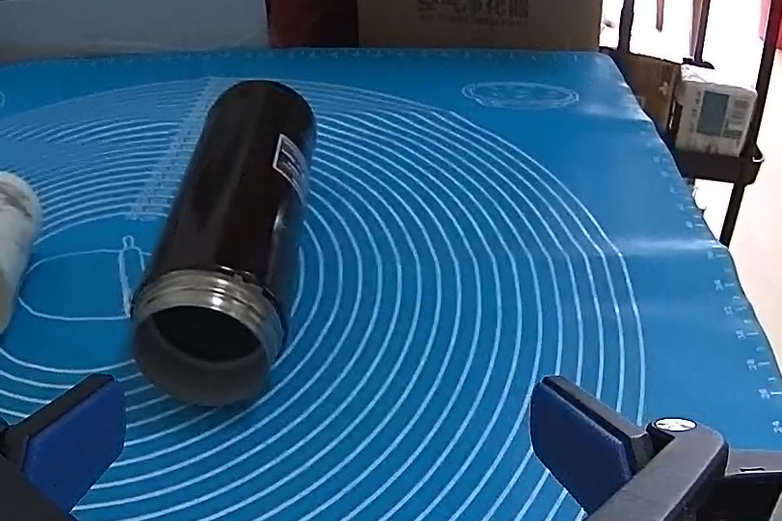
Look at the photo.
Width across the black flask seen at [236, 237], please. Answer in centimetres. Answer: Approx. 6.1 centimetres.
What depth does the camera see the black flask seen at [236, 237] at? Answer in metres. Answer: Approx. 0.288 metres.
